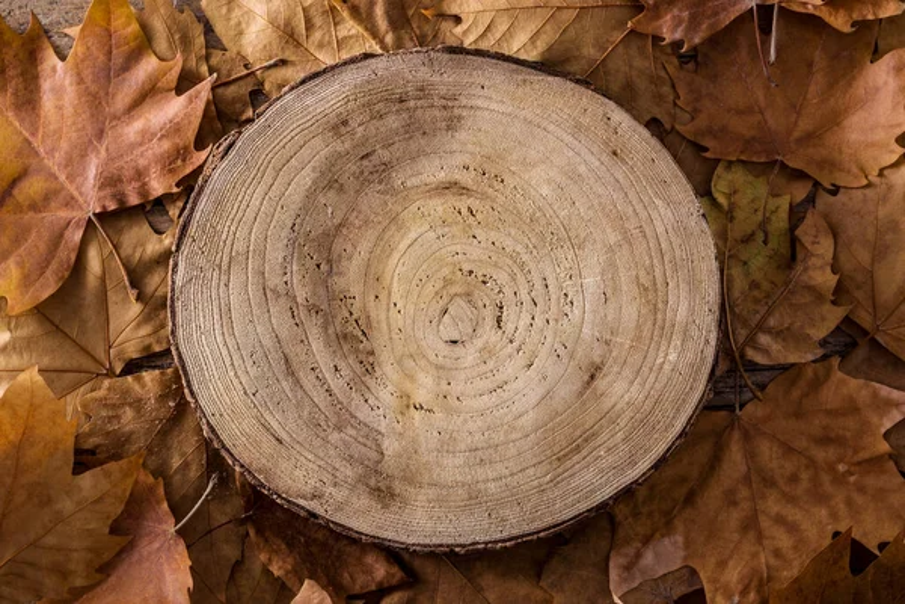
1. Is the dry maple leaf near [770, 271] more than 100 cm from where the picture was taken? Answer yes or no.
no
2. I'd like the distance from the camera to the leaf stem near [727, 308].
Seen from the camera, the leaf stem near [727, 308] lies at a depth of 62.1 cm.
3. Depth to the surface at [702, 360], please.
The camera is separated from the surface at [702, 360] by 57.0 cm.
